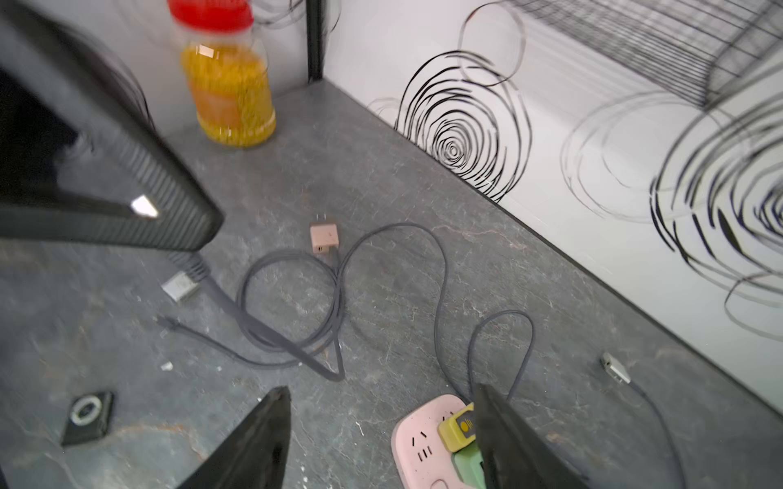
How far must you still advance to be level with the pink power strip seen at <422, 457>?
Answer:
10.3 centimetres ahead.
how much do i slide the jaws over and up or down so they're lined up on the pink power strip seen at <422, 457>
Answer:
4.0 centimetres to the right and 23.2 centimetres down, roughly.
